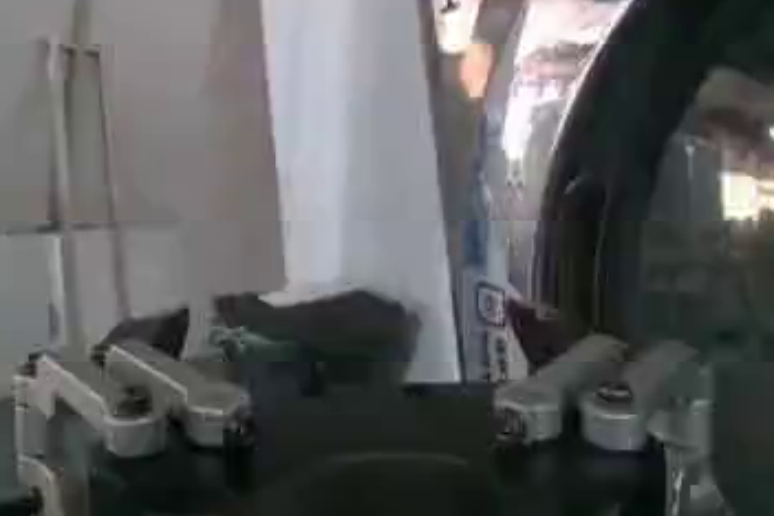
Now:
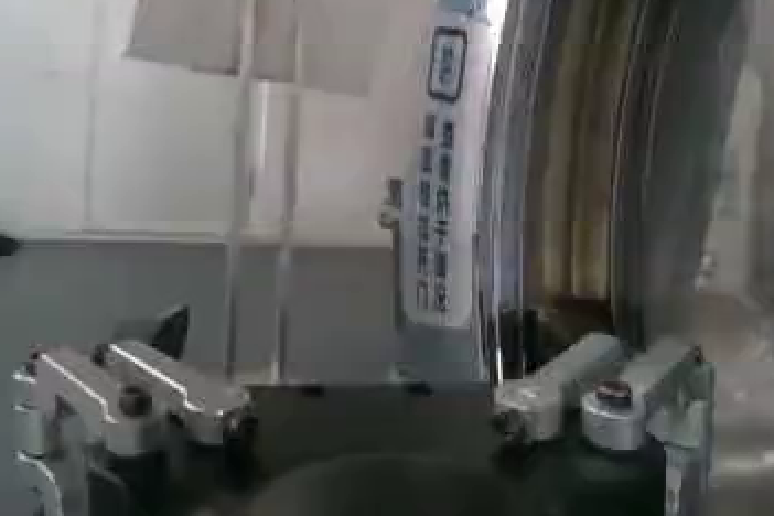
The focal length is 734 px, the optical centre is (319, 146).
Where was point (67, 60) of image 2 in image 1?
out of view
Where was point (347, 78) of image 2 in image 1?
[162, 214]
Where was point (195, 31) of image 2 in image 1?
[10, 198]
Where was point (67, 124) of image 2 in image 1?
out of view
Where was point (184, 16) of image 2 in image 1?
out of view
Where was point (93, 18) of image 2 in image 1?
out of view
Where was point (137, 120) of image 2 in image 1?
out of view
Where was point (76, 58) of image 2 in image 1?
out of view
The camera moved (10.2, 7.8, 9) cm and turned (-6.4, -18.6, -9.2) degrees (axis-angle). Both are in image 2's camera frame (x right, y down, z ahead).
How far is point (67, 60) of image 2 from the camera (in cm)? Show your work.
Same point in image 1: out of view, so can't triangulate
Estimated depth ≈ 227.8 cm
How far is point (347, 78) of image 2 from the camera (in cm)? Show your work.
Same point in image 1: (162, 214)
Lens distortion: small
Corrected for the turn = (162, 214) rotated by (6.4, 18.6, 9.2) degrees = (400, 125)
Disparity in x = 400 − 347 = 53 px
Pixels from centre = 400 − 319 = 81 px
Depth = (focal length × move right − pixels from centre × move ahead) ÷ disparity = (734 × 10.2 − 81 × 9) ÷ 53 = (7486.8 − 729) ÷ 53 = 6757.8 ÷ 53 = 127.5 cm
